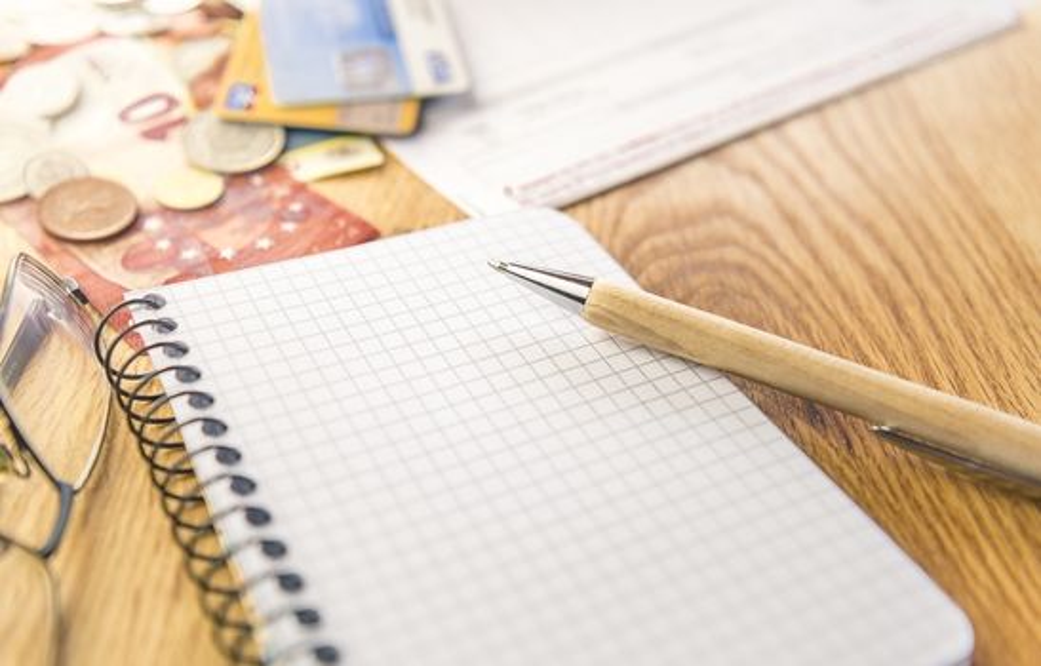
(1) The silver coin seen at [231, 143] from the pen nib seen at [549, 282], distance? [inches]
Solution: 3.8 inches or so.
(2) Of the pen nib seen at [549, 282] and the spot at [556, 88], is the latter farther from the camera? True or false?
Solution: True.
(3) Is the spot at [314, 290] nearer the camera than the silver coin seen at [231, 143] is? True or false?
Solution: True.
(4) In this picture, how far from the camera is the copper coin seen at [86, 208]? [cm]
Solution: Its depth is about 36.0 centimeters.
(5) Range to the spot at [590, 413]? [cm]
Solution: Roughly 31.1 centimeters.
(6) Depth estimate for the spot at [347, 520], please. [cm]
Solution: 29.0 centimeters, roughly.
